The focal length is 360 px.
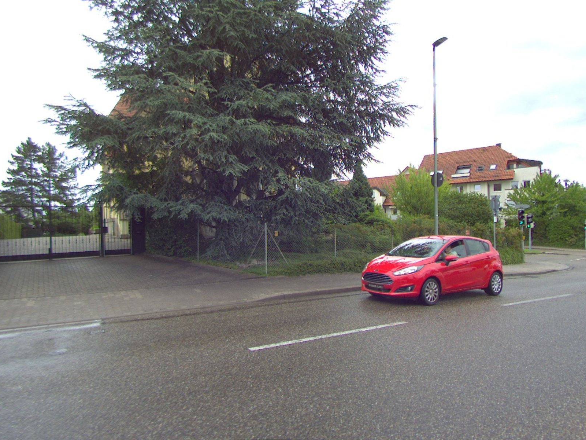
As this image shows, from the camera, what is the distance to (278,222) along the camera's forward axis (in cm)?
1202

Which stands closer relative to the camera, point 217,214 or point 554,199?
point 217,214

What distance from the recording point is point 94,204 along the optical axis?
12235 millimetres

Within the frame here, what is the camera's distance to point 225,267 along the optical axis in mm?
11901

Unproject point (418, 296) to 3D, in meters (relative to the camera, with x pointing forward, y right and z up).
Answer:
(8.48, 2.87, -1.70)

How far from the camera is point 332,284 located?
32.1ft

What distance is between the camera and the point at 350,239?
15.7 metres

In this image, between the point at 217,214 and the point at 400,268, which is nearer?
the point at 400,268

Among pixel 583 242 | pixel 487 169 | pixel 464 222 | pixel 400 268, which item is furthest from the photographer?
pixel 487 169

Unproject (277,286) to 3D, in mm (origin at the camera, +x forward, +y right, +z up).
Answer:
(9428, -424, -1671)

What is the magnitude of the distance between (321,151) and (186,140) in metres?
5.66

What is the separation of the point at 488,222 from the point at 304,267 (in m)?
11.6

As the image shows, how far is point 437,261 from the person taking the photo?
8090mm

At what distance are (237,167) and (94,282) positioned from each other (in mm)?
4888

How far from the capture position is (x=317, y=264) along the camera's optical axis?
12094 mm

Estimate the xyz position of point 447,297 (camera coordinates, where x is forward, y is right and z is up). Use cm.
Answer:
(814, 339, -165)

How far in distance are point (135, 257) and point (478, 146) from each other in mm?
60478

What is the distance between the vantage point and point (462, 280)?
8.45 m

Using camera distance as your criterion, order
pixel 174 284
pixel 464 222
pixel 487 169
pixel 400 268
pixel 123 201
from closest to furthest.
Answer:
1. pixel 400 268
2. pixel 174 284
3. pixel 123 201
4. pixel 464 222
5. pixel 487 169

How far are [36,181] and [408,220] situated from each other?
174 ft

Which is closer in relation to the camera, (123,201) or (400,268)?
(400,268)

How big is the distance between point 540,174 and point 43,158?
6659 centimetres

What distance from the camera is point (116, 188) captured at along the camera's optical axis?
39.4 feet
